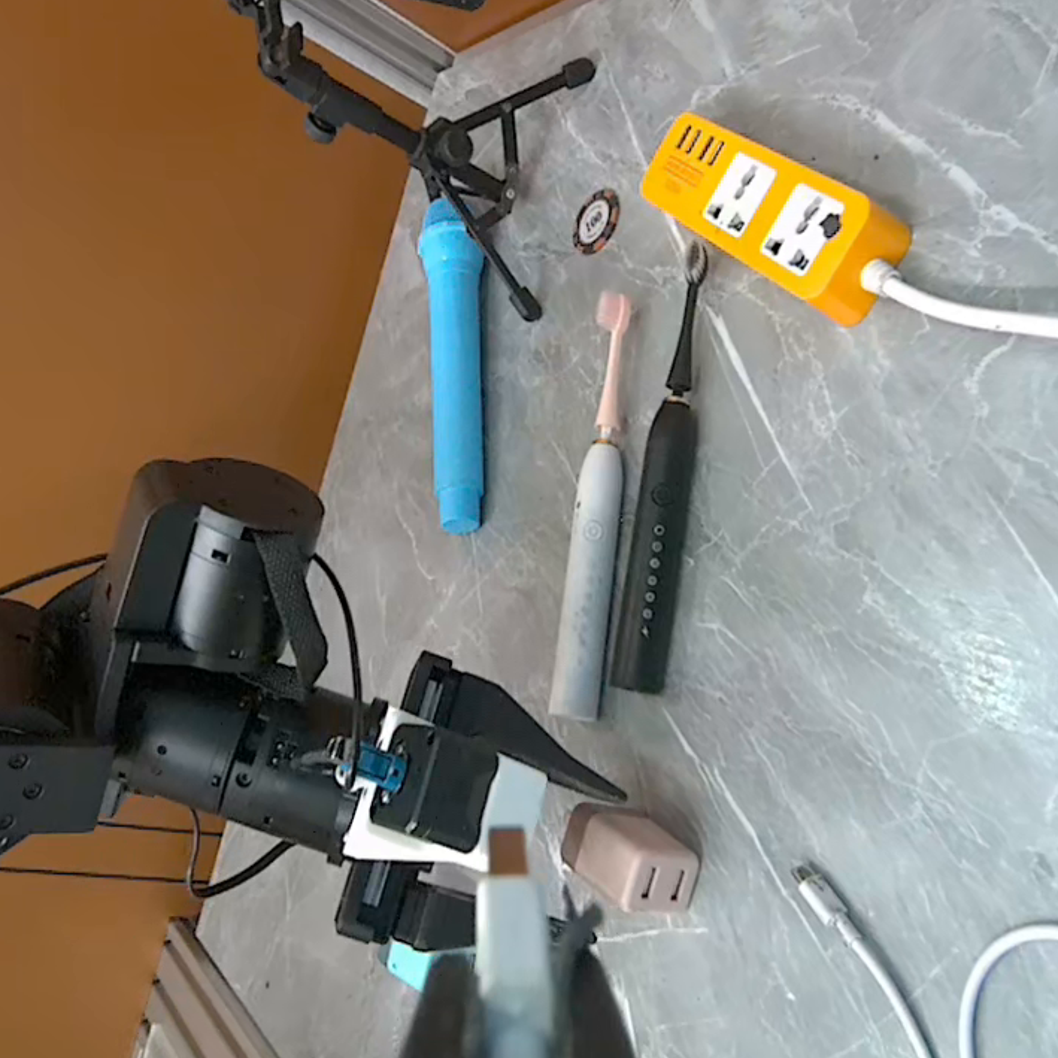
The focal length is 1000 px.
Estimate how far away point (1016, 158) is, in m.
0.41
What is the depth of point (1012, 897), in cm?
33.5
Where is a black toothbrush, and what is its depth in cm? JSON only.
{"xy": [652, 563], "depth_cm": 48.5}
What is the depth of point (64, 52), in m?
0.77
